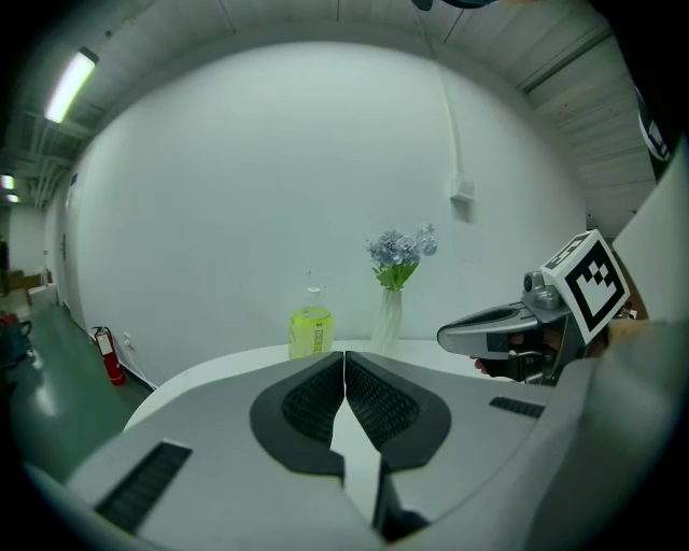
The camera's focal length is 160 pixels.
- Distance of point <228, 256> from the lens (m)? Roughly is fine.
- approximately 0.51 m
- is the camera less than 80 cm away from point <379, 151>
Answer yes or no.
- yes
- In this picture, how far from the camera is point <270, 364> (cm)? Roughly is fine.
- approximately 37 cm
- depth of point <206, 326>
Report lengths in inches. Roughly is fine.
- approximately 21 in
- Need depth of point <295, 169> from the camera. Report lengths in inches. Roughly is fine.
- approximately 19 in
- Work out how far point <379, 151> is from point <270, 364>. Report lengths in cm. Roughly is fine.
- approximately 74 cm
